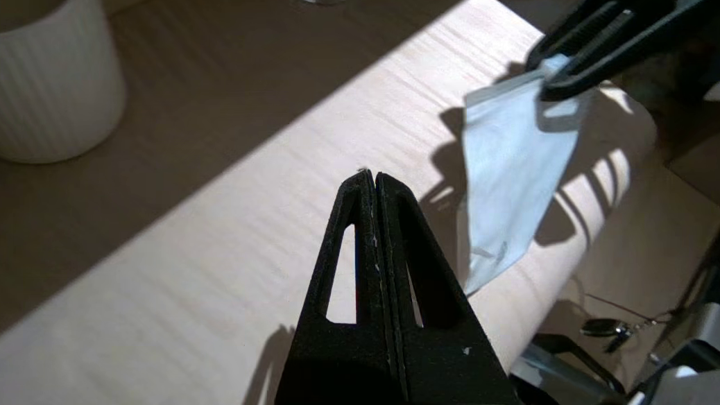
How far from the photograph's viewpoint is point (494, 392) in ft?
0.24

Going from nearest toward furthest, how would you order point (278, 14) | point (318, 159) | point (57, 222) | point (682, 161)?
point (57, 222) → point (318, 159) → point (278, 14) → point (682, 161)

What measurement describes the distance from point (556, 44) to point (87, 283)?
0.814 feet

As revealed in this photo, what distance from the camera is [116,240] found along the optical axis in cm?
24.0

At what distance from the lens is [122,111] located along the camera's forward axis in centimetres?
27.2

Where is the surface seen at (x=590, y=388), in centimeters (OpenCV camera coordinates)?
(39.9, 32.3, 80.4)

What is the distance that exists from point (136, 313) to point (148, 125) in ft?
0.40

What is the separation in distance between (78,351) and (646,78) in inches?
71.52

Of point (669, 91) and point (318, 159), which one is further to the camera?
point (669, 91)

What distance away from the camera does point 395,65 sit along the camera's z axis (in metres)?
0.35

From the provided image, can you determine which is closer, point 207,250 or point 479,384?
point 479,384

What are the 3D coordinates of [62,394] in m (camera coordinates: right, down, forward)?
(-0.137, 0.089, 0.200)

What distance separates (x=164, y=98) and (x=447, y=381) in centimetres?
27.9

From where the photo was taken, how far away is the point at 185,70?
306 millimetres

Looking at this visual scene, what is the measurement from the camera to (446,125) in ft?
1.10

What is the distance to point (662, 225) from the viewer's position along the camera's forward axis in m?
1.34

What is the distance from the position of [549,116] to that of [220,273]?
0.18m

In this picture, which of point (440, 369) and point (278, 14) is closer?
point (440, 369)

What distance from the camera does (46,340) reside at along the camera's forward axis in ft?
0.69

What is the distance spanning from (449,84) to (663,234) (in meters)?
1.26

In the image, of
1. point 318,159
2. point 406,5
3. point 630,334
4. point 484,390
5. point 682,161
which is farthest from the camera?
point 682,161

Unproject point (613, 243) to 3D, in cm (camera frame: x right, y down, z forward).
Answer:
(68.6, 11.2, 126.4)

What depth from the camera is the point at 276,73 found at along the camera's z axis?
12.72 inches
